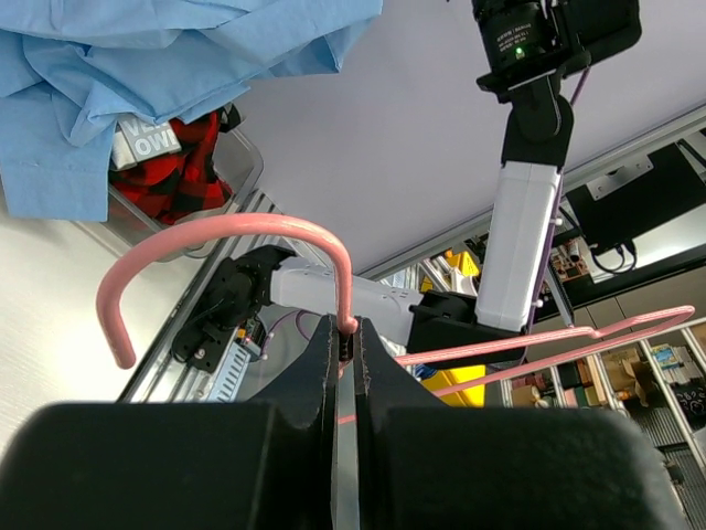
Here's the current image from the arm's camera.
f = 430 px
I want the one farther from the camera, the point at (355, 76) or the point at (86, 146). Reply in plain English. For the point at (355, 76) versus the point at (86, 146), the deeper object is the point at (355, 76).
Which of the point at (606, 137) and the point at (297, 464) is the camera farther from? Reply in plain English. Between the point at (606, 137) and the point at (297, 464), the object deeper in the scene is the point at (606, 137).
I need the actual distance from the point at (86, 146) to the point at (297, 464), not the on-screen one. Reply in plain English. A straight line from the point at (86, 146) to the point at (297, 464) would be 52.6 cm long.
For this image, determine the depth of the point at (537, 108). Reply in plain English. In this image, the depth of the point at (537, 108) is roughly 38.7 cm.
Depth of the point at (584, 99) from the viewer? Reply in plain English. The z-distance from the camera to the point at (584, 99) is 67.9 cm.
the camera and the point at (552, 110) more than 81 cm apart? no
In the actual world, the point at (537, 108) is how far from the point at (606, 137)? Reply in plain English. A straight line from the point at (537, 108) to the point at (606, 137) would be 42.4 cm long.
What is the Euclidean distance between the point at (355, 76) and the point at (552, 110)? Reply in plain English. The real-world distance between the point at (355, 76) and the point at (552, 110) is approximately 39.9 cm.
